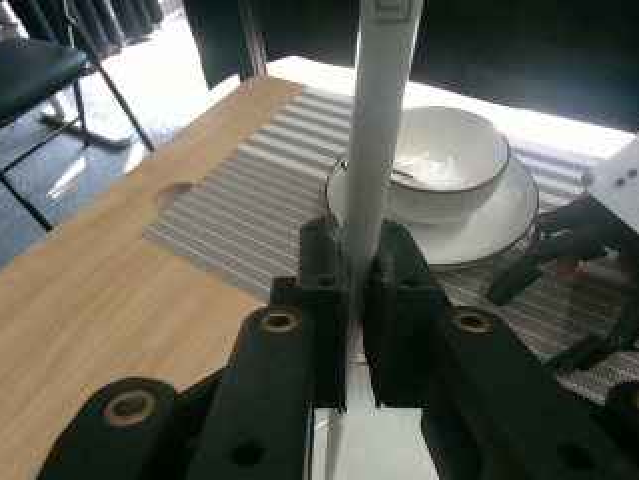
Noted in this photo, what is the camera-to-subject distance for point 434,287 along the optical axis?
0.251ft

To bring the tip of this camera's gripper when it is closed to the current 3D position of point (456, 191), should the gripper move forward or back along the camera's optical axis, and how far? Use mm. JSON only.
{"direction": "forward", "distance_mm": 201}

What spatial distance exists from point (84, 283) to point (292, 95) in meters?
0.34

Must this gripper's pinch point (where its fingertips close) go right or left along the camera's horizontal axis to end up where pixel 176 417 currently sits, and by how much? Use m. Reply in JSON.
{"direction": "left", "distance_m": 0.026}

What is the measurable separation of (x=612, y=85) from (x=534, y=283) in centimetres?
105.8

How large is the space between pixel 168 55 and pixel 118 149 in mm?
728

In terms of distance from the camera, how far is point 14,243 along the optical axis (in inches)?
51.72

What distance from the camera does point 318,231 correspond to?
3.89 inches

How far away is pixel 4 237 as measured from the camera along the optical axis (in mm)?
1335

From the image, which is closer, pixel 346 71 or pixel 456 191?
pixel 456 191

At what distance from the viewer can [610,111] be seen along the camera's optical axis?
116.2cm

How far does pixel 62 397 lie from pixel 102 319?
0.07m

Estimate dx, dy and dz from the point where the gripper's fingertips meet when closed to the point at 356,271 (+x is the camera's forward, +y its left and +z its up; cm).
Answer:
(-2.5, -0.1, 0.1)

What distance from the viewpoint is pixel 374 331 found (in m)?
0.09

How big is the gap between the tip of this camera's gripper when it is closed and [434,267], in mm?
232

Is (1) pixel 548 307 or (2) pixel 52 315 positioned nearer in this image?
(1) pixel 548 307

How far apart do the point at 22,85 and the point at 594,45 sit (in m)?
1.42

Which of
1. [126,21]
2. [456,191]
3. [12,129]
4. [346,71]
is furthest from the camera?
[126,21]

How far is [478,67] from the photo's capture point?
126.8cm

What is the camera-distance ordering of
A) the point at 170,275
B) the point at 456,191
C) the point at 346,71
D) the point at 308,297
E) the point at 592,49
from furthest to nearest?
the point at 346,71
the point at 592,49
the point at 170,275
the point at 456,191
the point at 308,297

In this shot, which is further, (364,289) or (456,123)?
(456,123)

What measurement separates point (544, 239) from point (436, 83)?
3.905 feet

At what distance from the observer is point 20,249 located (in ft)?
4.25

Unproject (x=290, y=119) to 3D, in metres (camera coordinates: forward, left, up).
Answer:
(0.527, 0.035, 0.147)

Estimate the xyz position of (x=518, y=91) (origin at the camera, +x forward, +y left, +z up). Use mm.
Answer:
(1254, -570, 427)

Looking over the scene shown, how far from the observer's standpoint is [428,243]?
370mm

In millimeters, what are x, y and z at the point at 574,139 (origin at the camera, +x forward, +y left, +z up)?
(1235, -719, 285)
